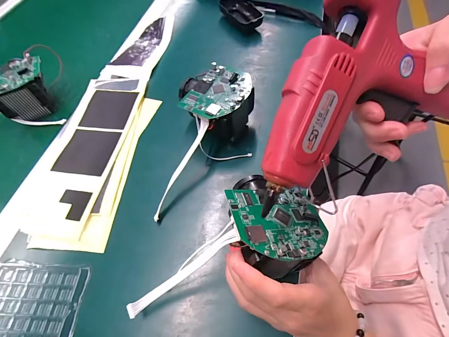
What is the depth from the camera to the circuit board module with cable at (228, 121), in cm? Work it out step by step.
Opposite edges: (187, 79), (158, 222)
Physical span across the view ≈ 18.6 cm
Span in pixels = √((187 - 158)² + (222 - 79)²) = 146 px
Focal length ≈ 250 px
Distance = focal length · physical span / span in pixels = 250 · 18.6 / 146 = 31.8 cm
